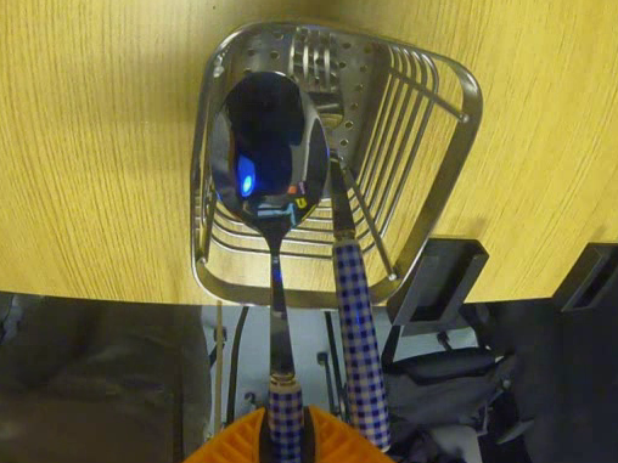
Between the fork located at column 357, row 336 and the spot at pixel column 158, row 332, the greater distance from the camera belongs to the spot at pixel column 158, row 332.
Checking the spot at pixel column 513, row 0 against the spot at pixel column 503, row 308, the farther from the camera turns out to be the spot at pixel column 503, row 308.
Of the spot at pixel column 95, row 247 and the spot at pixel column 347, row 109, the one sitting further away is the spot at pixel column 95, row 247.
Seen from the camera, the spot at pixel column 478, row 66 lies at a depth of 19.8 centimetres.
